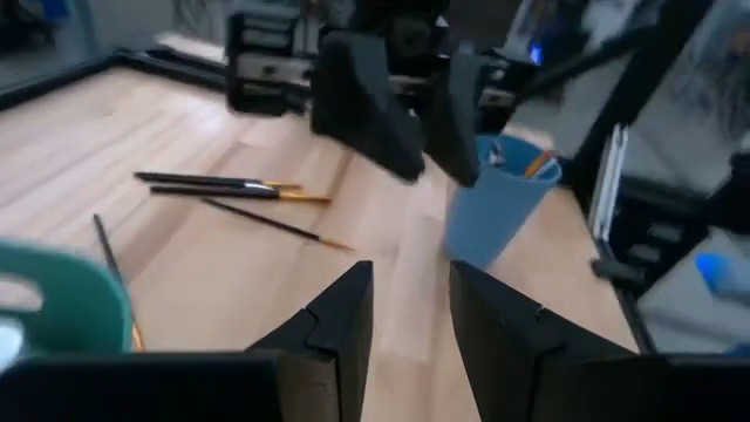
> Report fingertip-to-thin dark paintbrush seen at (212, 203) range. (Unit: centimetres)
The gap is 33.3 centimeters.
